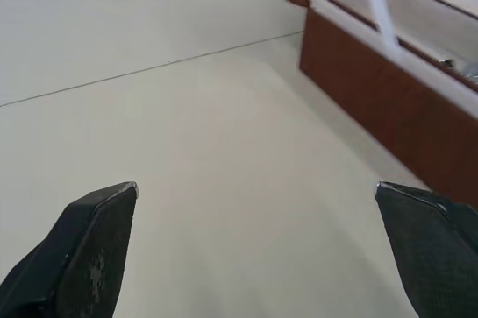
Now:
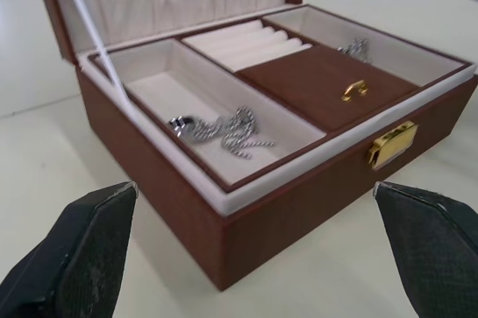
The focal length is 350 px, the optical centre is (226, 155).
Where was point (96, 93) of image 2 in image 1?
[336, 32]
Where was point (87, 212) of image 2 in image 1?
on the gripper
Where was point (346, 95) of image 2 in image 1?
out of view
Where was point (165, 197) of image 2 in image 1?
[421, 135]
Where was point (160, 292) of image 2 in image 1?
hidden
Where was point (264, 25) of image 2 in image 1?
out of view
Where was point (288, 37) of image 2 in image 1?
out of view
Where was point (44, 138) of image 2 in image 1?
[259, 74]
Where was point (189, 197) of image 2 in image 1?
[475, 134]
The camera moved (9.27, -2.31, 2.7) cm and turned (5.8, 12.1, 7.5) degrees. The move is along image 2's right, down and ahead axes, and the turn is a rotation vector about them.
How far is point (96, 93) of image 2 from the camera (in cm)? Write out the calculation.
In image 1: (336, 32)
Lens distortion: small
With the camera's turn undone = (336, 32) rotated by (-5.8, -12.1, -7.5) degrees = (243, 67)
Disparity in x = 243 - 96 = 147 px
Pixels from centre = 243 - 226 = 17 px
Depth = (focal length × move right - pixels from centre × move ahead) / disparity = (350 × 9.27 - 17 × 2.7) / 147 = (3244.5 - 45.9) / 147 = 3198.6 / 147 = 21.8 cm
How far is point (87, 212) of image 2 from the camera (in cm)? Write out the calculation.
In image 1: it moves with the camera, so can't triangulate
Depth by eye ≈ 7.3 cm
